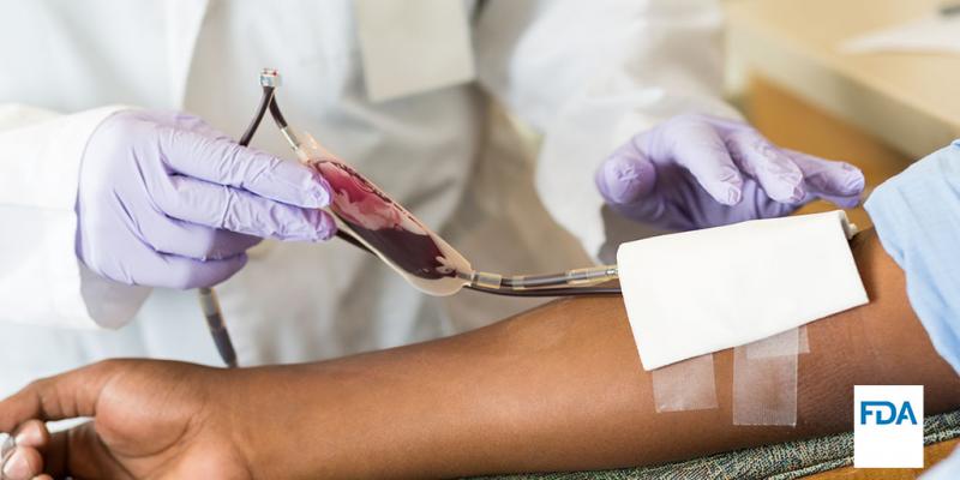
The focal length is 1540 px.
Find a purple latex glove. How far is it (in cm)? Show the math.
Pixel: (718, 175)
Edge pixels: (598, 173), (862, 180)
Size in the image = √((862 − 598)² + (180 − 173)²) = 264 px
True size ≈ 14.5 cm
Depth = focal length × true size ÷ size in the image = 1540 × 14.5 ÷ 264 = 84.6 cm
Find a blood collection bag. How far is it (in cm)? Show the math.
Pixel: (388, 226)
Edge pixels: (299, 148), (459, 289)
Size in the image = √((459 − 299)² + (289 − 148)²) = 213 px
True size ≈ 11.0 cm
Depth = focal length × true size ÷ size in the image = 1540 × 11.0 ÷ 213 = 79.5 cm
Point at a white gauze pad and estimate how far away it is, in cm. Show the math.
Pixel: (735, 285)
Edge pixels: (627, 309), (852, 258)
Size in the image = √((852 − 627)² + (309 − 258)²) = 231 px
True size ≈ 11.1 cm
Depth = focal length × true size ÷ size in the image = 1540 × 11.1 ÷ 231 = 74.0 cm
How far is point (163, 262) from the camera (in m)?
0.84
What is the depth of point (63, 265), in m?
0.85
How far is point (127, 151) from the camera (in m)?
0.82
